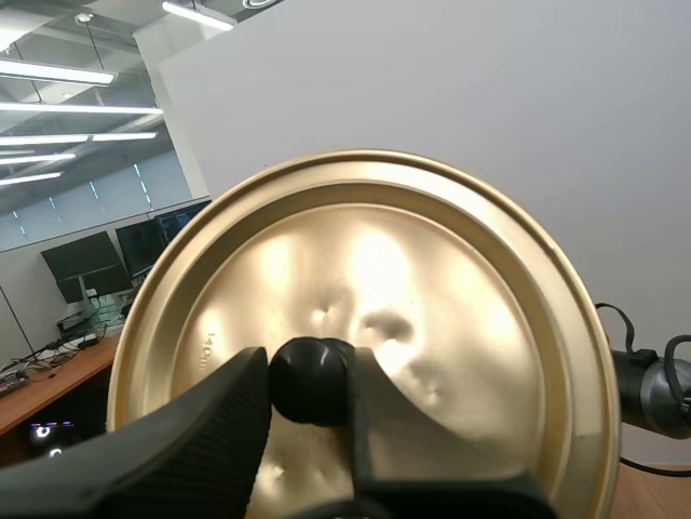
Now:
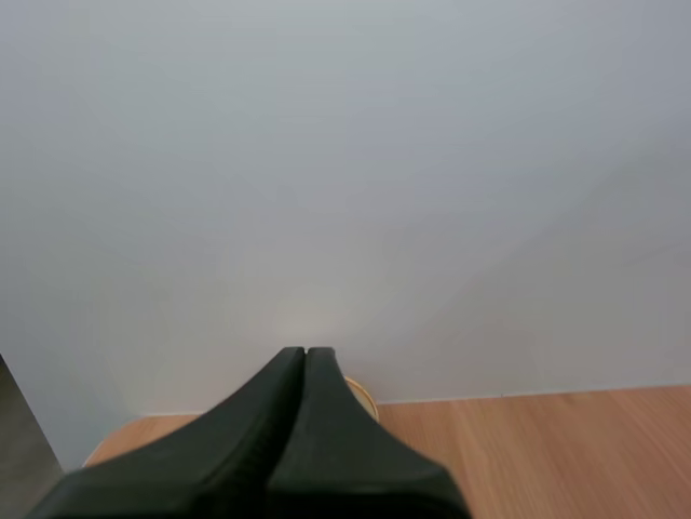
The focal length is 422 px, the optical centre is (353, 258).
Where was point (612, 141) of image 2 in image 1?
out of view
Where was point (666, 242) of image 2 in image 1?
out of view
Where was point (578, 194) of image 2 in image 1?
out of view
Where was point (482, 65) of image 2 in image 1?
[617, 237]
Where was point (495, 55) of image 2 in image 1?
[626, 230]
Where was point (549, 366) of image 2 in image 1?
out of view
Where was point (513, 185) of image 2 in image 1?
[655, 309]
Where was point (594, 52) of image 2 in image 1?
out of view
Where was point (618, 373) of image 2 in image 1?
out of view
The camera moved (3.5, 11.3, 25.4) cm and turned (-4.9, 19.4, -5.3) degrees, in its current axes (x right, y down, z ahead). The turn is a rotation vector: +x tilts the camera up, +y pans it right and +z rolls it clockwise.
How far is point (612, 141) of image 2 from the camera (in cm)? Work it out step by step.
Match in image 1: out of view, so can't triangulate
Depth by eye ≈ 38.5 cm
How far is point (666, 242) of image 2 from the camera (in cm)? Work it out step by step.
Match in image 1: out of view, so can't triangulate
Depth by eye ≈ 42.3 cm
